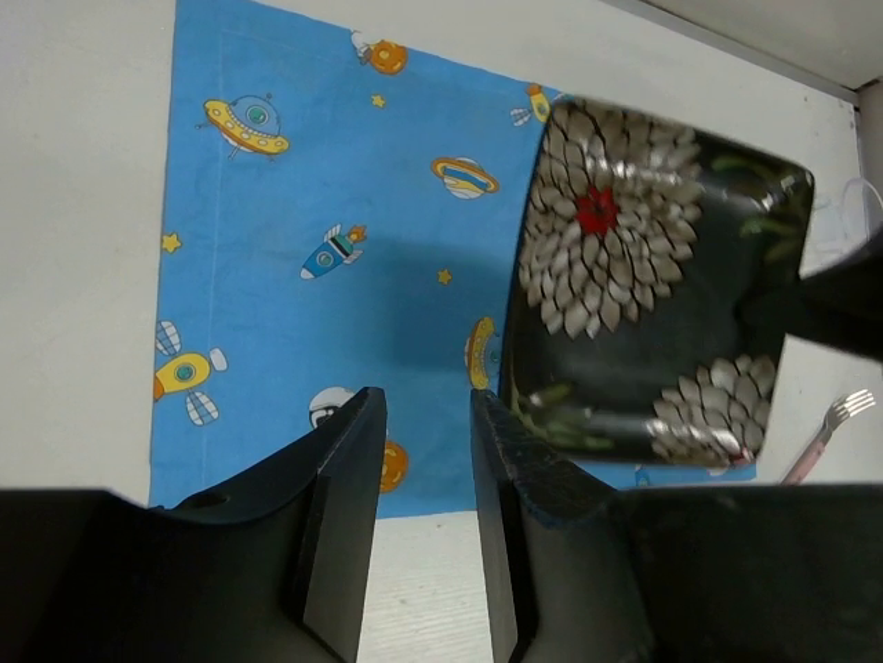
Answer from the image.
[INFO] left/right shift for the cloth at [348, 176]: left 0.063 metres
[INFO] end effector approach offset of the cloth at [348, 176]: 0.252 metres
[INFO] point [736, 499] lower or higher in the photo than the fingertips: lower
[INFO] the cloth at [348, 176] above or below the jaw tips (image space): above
